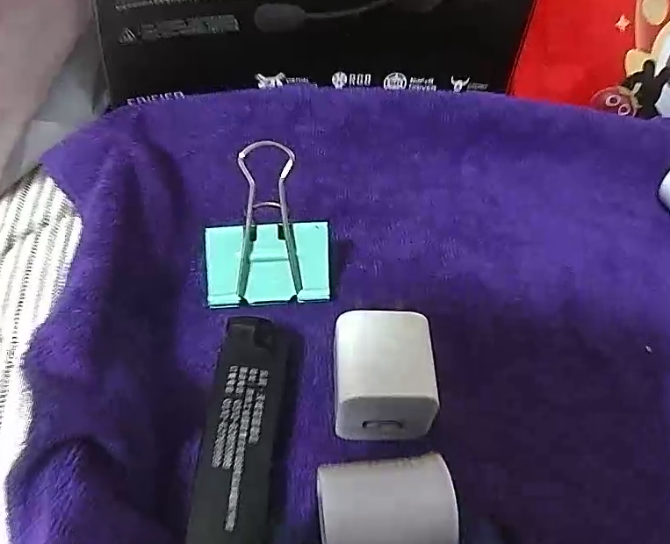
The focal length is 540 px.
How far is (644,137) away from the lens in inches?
9.42

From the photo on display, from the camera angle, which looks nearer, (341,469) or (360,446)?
(341,469)

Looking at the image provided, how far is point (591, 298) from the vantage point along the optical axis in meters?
0.197

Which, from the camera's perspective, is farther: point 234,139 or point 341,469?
point 234,139

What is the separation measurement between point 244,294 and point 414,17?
16.2 cm

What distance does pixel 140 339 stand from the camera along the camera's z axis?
152 mm

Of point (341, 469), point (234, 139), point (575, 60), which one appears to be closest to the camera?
point (341, 469)

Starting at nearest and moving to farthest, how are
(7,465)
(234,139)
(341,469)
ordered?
1. (341,469)
2. (7,465)
3. (234,139)

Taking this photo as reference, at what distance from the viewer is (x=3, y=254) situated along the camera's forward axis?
0.680 feet

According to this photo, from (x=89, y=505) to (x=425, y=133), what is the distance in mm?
193

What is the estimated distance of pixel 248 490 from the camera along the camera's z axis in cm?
12.9

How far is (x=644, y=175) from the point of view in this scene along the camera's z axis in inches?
9.63

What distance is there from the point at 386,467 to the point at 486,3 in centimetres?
22.5

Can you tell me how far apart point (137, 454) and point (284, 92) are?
6.07 inches

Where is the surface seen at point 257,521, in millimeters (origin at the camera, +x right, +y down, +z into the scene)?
(-20, 62, 124)

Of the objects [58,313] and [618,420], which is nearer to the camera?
[58,313]

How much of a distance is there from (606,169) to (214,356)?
20.5cm

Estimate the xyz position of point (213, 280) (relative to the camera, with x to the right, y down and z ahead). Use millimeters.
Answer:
(-41, 2, 179)

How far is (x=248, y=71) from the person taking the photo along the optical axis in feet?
0.826

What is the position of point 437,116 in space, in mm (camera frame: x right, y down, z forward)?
(43, -70, 229)

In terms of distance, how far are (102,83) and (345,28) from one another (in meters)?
0.122

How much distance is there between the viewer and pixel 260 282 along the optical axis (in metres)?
0.180

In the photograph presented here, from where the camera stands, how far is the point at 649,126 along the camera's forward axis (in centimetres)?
24.1
